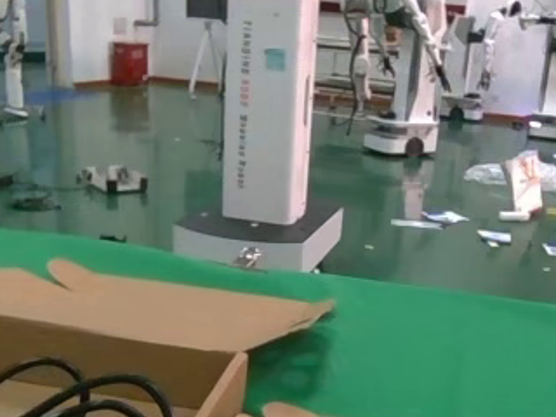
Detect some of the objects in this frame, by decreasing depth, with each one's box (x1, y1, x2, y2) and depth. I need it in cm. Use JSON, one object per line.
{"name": "white humanoid robot", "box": [441, 0, 521, 122], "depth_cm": 688.8}
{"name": "red box", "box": [111, 42, 148, 85], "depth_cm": 682.1}

